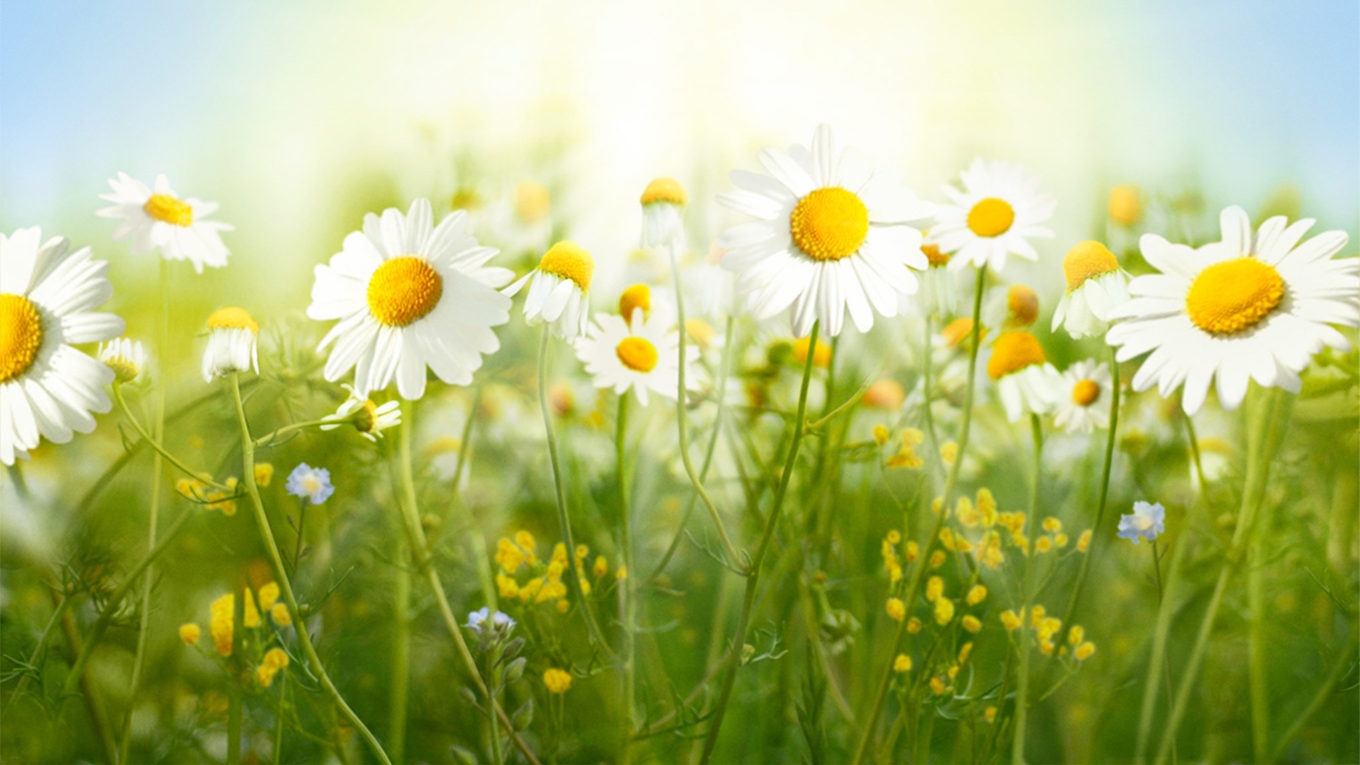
how long is the small white flower at x=165, y=222 actually, not in the image
Tell me briefly. Probably 2.4 cm.
what length is the yellow pollen disc at x=1234, y=295
Tell me briefly. Looks like 1.6 cm.
camera to the daisy with curved petals at x=825, y=237 distance pls
Tell me briefly. Roughly 15.9 cm from the viewpoint.
Jaw opening for the daisy with curved petals at x=825, y=237? Tell me briefly. 3.2 cm or so.
Find the distance between the green stem at x=760, y=557 and the camera. Tell me briefly. Estimated at 16.3 cm.
So how far away from us is the small white flower at x=165, y=222 in this picture? Tell me briefly. 18.6 cm from the camera.
